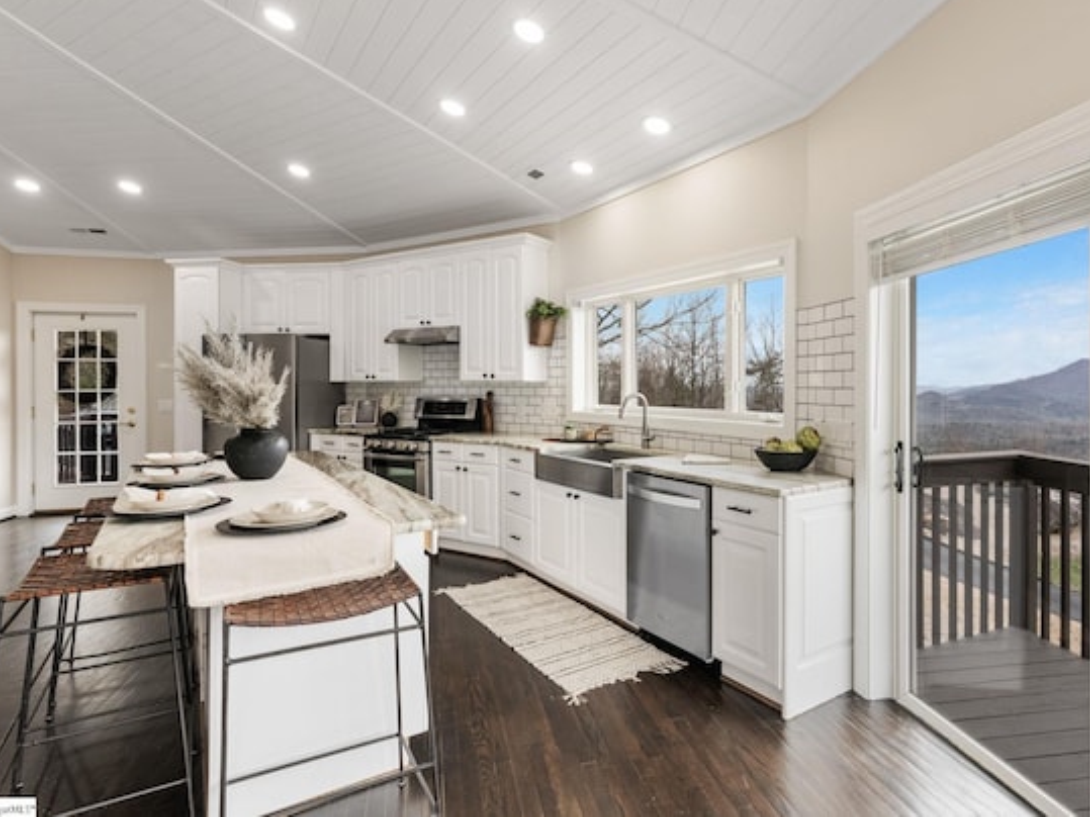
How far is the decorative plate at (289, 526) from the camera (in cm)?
186.4
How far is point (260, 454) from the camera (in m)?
2.740
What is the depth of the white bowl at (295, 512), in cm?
191.5
